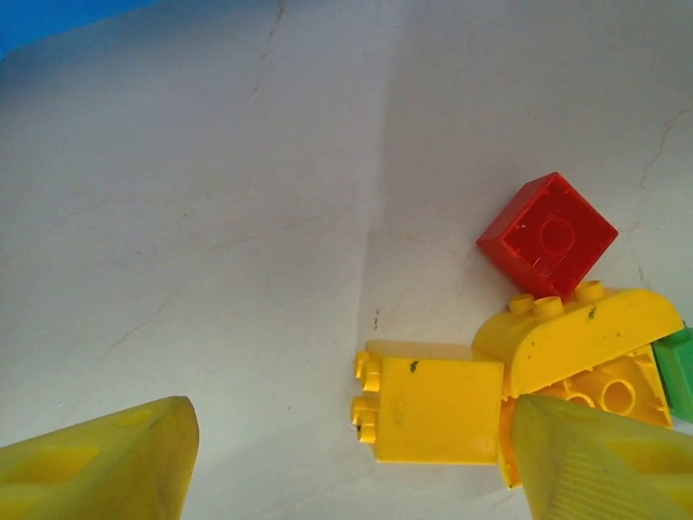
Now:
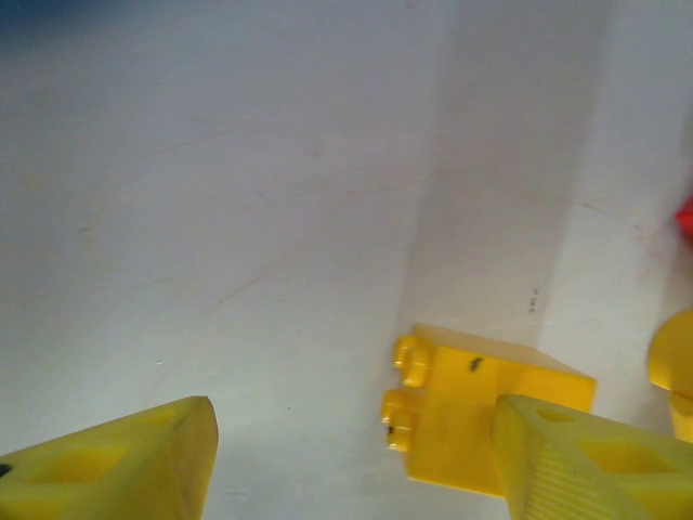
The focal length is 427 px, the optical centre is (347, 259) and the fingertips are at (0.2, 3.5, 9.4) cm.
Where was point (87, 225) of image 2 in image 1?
out of view
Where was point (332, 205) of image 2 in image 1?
[203, 256]
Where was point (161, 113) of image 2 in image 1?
[49, 190]
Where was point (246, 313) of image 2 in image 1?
[137, 353]
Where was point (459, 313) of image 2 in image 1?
[319, 335]
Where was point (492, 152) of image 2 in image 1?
[332, 202]
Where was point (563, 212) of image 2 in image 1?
[396, 246]
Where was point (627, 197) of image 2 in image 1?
[442, 230]
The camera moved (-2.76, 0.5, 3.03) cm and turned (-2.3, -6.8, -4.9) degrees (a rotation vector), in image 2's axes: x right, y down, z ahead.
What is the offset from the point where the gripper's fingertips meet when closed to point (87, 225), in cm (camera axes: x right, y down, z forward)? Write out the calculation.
In image 1: out of view, so can't triangulate
Depth ≈ 12.6 cm
Right of the camera = (x − centre x) × depth / focal length = (87 − 347) × 12.6 / 427 = -7.7 cm
Down from the camera = (y − centre y) × depth / focal length = (225 − 259) × 12.6 / 427 = -1.0 cm
From the fingertips = (right, down, depth) − fingertips = (-7.7, -1.0, 12.6) − (0.2, 3.5, 9.4) = (-7.9, -4.5, 3.2) cm
Would the fingertips close on that exact spot? no
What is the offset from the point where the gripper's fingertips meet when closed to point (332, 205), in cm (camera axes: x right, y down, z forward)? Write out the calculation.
In image 1: (203, 256)
Lens distortion: small
Without the rotation = (203, 256) rotated by (2.3, 6.8, 4.9) degrees = (259, 229)
Shift in x = 259 − 332 = -73 px
Pixels from centre = 259 − 347 = -88 px
Depth = (focal length × move right − pixels from centre × move ahead) / shift = (427 × (-2.76) − (-88) × 3.03) / (-73) = (-1178.52 − (-266.64)) / (-73) = -911.88 / (-73) = 12.5 cm
Right of the camera = (x − centre x) × depth / focal length = (332 − 347) × 12.5 / 427 = -0.4 cm
Down from the camera = (y − centre y) × depth / focal length = (205 − 259) × 12.5 / 427 = -1.6 cm
From the fingertips = (right, down, depth) − fingertips = (-0.4, -1.6, 12.5) − (0.2, 3.5, 9.4) = (-0.6, -5.1, 3.1) cm
Would the fingertips close on that exact spot? no
